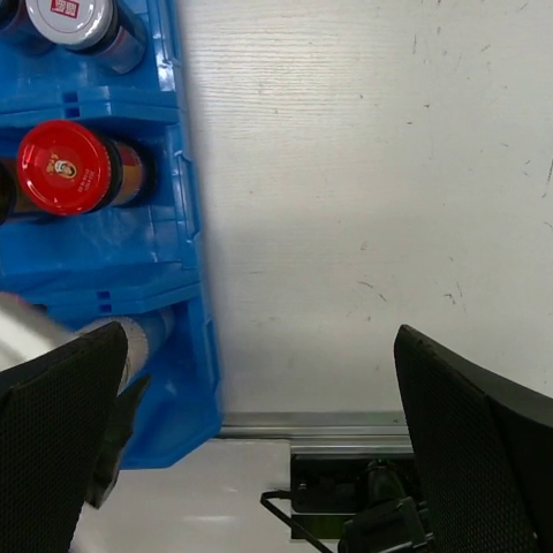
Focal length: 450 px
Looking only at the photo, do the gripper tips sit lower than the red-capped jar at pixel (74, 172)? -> yes
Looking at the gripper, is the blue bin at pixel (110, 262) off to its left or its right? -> left
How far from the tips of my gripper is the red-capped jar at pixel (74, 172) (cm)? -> ~23.5cm
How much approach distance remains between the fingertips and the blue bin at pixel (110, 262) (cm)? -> ~23.0cm
